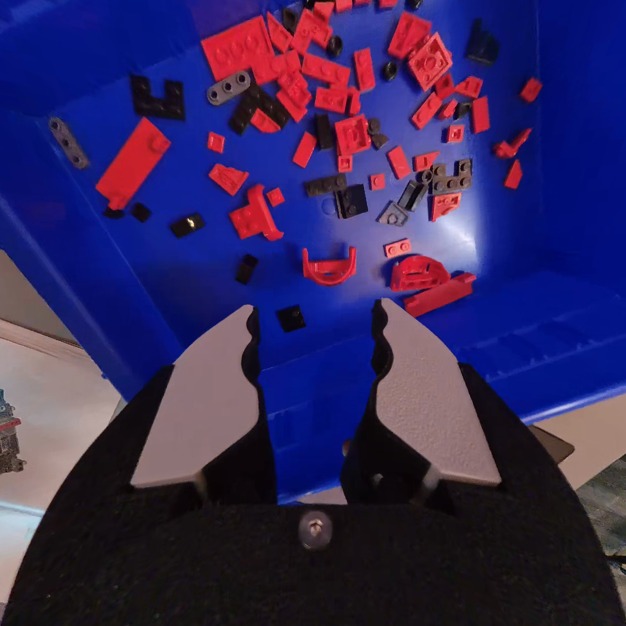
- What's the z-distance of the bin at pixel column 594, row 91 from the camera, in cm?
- approx. 14.1 cm
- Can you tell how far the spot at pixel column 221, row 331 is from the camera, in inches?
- approx. 4.2 in
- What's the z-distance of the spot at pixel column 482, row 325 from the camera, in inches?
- approx. 7.1 in
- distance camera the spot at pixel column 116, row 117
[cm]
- approx. 16.1 cm
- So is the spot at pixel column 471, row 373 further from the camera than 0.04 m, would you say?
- yes
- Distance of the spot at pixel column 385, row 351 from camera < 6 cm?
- no
